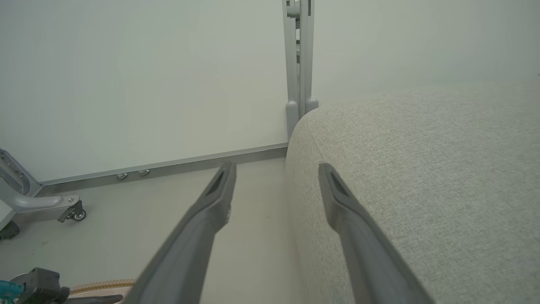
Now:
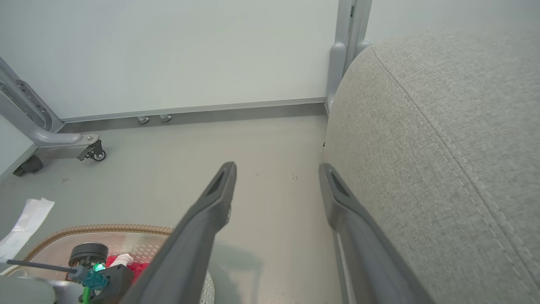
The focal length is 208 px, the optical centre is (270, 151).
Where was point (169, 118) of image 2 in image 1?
[147, 172]
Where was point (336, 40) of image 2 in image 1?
[289, 99]
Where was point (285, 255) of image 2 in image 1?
[262, 291]
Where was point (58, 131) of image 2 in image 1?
[36, 194]
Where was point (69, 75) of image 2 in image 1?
[51, 142]
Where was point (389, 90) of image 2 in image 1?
[313, 154]
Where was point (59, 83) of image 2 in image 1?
[40, 149]
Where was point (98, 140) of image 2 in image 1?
[79, 200]
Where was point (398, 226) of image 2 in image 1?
[319, 252]
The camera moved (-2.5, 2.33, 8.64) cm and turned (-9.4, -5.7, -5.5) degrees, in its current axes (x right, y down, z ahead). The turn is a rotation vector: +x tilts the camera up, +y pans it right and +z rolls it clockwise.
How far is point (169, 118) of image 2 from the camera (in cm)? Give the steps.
In image 1: (147, 172)
Lens distortion: small
Without the rotation = (147, 172) rotated by (9.4, 5.7, 5.5) degrees = (174, 127)
Disparity in y = 127 - 118 = 9 px, too small to triangulate
Depth: about 74.2 cm
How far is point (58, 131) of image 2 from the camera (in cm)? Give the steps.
In image 1: (36, 194)
Lens distortion: too large to triangulate
Depth: about 67.5 cm
